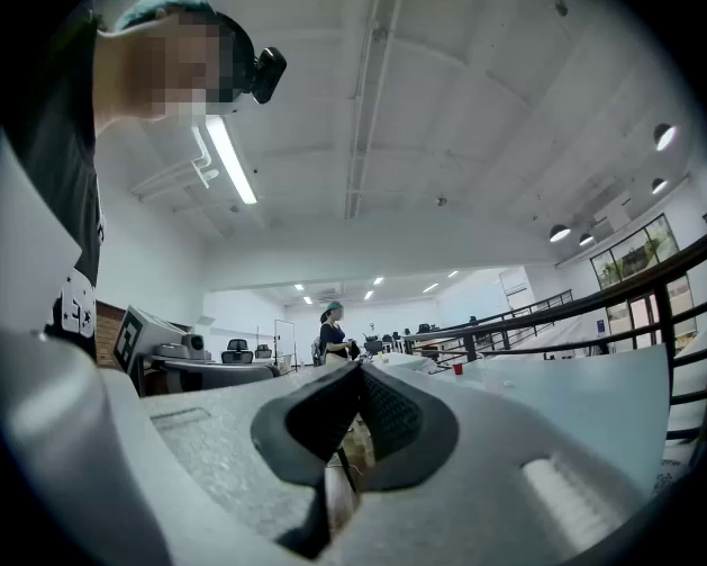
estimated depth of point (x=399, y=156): 2.524 meters.
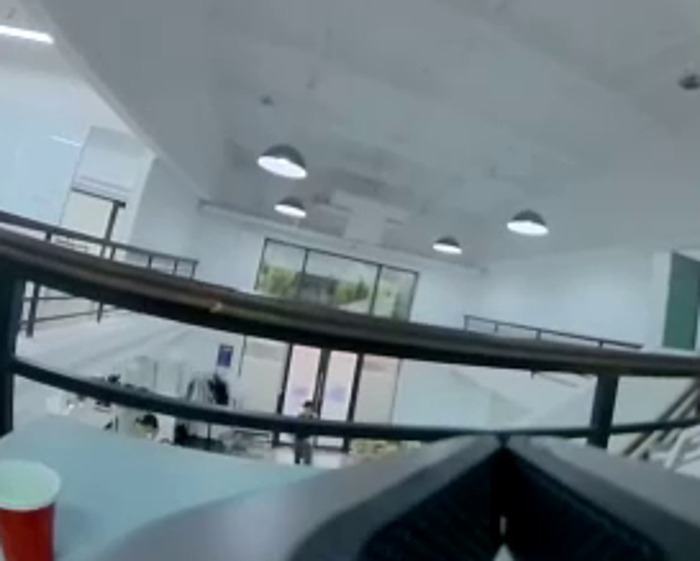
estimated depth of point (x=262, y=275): 7.692 meters.
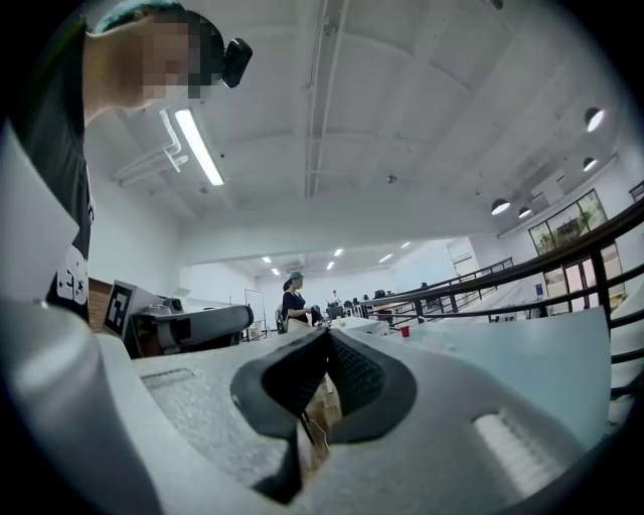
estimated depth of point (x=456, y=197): 4.457 meters.
